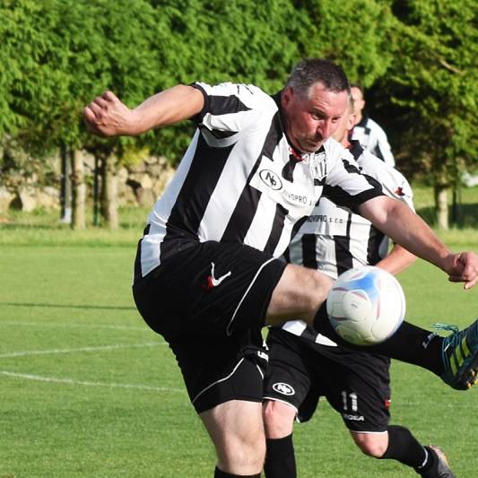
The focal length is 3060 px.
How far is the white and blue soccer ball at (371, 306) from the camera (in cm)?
1018.0
